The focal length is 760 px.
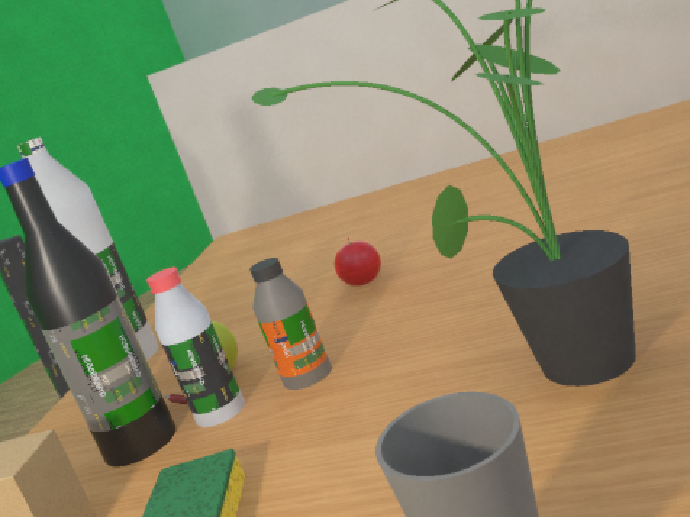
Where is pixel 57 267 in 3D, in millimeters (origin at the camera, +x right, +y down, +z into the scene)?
(-259, 8, 672)

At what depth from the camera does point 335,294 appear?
974mm

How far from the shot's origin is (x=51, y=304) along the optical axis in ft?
2.210

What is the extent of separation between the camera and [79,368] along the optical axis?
0.693 m

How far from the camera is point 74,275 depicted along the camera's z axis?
2.217ft

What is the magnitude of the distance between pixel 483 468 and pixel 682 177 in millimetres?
717

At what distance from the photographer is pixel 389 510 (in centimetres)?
53.5

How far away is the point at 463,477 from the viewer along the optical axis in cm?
35.7

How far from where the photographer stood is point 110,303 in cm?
70.2

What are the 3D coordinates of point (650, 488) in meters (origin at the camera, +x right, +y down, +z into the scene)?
(0.183, 0.138, 0.475)

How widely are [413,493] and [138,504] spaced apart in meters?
0.364

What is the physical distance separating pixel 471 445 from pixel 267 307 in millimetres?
340

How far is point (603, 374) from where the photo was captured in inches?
23.32

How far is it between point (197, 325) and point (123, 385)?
88 mm
